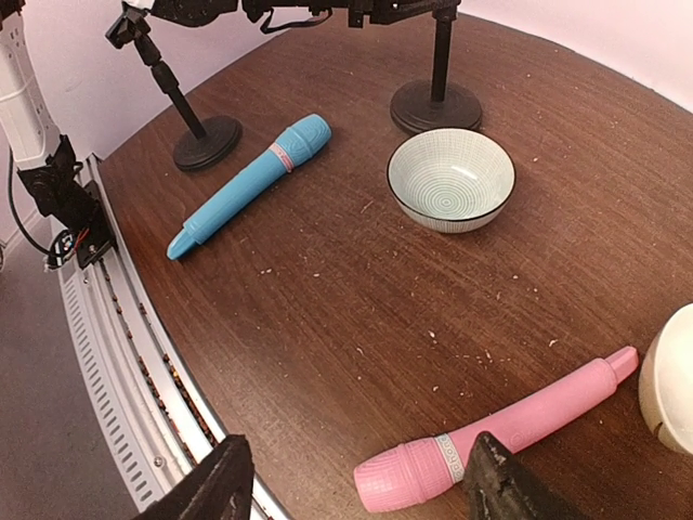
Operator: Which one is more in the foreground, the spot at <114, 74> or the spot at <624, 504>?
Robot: Between the spot at <114, 74> and the spot at <624, 504>, the one closer to the camera is the spot at <624, 504>.
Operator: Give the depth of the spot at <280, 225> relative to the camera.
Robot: The spot at <280, 225> is at a depth of 383 mm.
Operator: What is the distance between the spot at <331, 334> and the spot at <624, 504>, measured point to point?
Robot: Between the spot at <331, 334> and the spot at <624, 504>, the distance is 287 mm.
